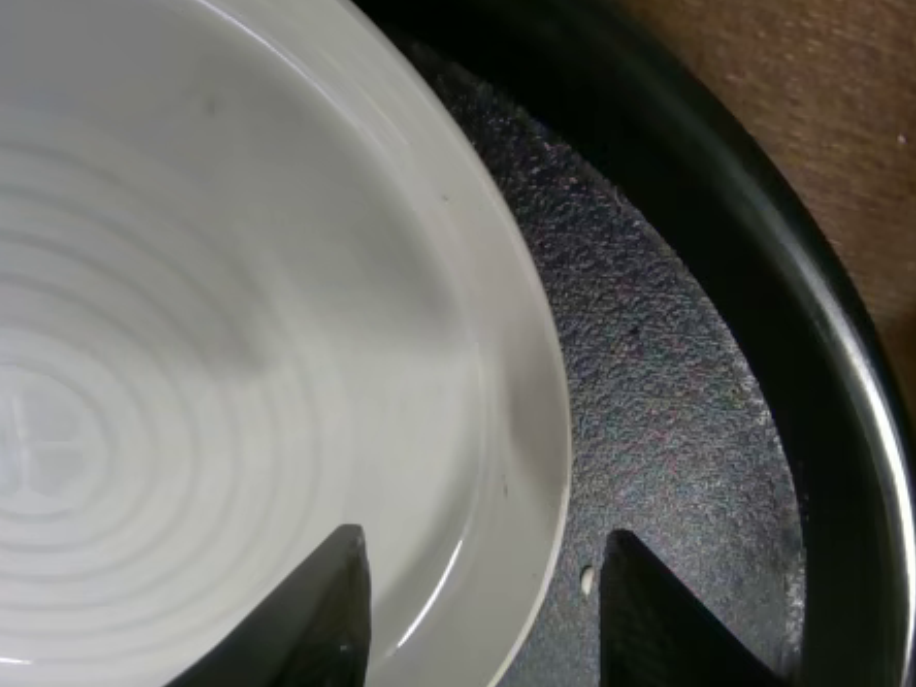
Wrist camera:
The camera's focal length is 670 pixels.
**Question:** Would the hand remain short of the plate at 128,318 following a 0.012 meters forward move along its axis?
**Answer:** yes

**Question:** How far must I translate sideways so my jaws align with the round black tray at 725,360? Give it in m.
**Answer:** 0.048 meters right

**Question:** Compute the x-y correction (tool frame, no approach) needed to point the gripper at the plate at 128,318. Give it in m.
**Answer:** 0.058 meters left, then 0.024 meters up

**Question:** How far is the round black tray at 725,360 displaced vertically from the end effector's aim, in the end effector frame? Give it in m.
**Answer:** 0.011 meters up

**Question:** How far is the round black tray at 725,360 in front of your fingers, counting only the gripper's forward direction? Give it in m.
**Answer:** 0.040 meters

